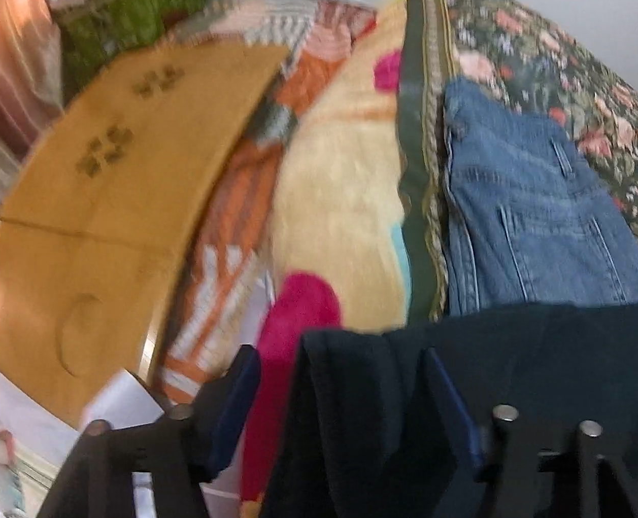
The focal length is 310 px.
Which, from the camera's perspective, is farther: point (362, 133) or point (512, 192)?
point (362, 133)

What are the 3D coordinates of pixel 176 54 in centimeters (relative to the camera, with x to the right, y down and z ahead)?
(-22.8, -32.1, 37.4)

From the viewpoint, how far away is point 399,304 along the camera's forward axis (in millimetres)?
169

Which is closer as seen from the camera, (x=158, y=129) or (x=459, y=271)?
(x=459, y=271)

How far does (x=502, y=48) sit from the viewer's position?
29.1 cm

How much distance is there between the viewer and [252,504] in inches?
4.55

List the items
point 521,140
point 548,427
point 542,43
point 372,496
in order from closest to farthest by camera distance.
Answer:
point 548,427 → point 372,496 → point 521,140 → point 542,43

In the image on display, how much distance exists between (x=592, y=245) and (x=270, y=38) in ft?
1.905

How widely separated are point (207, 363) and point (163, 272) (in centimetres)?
8.1

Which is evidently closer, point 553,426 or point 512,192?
point 553,426

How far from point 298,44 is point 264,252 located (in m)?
0.441

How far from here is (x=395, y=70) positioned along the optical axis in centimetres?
30.2

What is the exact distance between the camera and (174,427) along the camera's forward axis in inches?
2.62

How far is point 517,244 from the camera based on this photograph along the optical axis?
19.8cm

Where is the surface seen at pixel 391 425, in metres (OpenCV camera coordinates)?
(0.027, 0.064, 0.106)

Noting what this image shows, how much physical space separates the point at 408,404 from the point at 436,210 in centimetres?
15.7

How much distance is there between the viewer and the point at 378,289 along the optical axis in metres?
0.169

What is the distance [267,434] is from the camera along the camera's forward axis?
0.448 ft

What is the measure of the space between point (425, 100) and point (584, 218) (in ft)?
0.626

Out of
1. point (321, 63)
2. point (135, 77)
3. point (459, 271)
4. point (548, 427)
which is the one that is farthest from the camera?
point (321, 63)

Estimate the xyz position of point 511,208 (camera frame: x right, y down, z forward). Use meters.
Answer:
(0.149, -0.041, 0.208)

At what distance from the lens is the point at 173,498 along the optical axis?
0.045m

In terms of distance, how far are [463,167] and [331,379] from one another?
193mm
